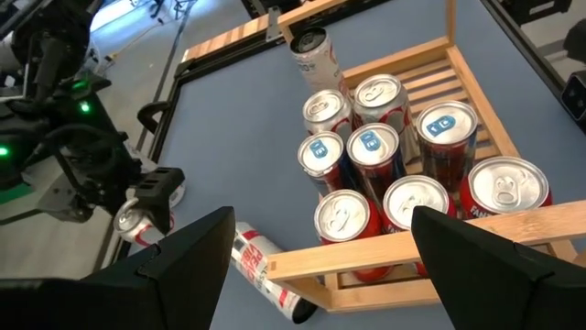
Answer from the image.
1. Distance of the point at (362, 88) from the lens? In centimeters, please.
36.7 cm.
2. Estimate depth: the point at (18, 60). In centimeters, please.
31.4 cm.
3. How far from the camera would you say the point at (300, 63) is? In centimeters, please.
41.2 cm.
